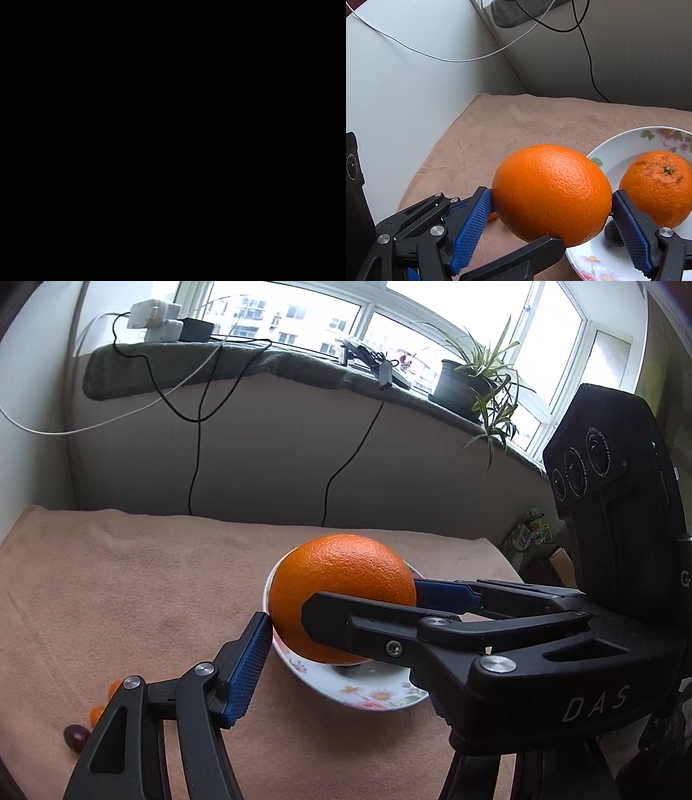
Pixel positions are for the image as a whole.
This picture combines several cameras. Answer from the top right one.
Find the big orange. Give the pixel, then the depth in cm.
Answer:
(551, 193), 9.3 cm

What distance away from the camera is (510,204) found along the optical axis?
10.2 centimetres

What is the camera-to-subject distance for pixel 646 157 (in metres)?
0.146

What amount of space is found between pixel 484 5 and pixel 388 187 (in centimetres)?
50.6

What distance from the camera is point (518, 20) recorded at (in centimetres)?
41.2

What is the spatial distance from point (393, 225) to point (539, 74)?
502 mm

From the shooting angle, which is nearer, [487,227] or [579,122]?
[487,227]

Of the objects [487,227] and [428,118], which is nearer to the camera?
[487,227]

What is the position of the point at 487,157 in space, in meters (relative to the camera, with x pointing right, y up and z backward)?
(-0.055, -0.029, -0.347)

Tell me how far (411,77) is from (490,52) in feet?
0.775

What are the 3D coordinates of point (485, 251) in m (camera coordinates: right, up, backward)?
(-0.048, -0.144, -0.232)

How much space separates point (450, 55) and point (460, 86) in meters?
0.087

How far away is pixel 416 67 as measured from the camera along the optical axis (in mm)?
390

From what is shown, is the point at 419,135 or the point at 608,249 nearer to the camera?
the point at 608,249

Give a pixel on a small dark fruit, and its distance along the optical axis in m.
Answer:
(610, 234), 0.153 m

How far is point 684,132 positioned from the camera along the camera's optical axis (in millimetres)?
155

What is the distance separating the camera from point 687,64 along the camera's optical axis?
0.242 metres

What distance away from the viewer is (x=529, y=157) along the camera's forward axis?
0.109m

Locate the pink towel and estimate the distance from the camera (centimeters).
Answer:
(515, 129), 35.3 centimeters

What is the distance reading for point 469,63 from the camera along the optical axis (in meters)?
0.489
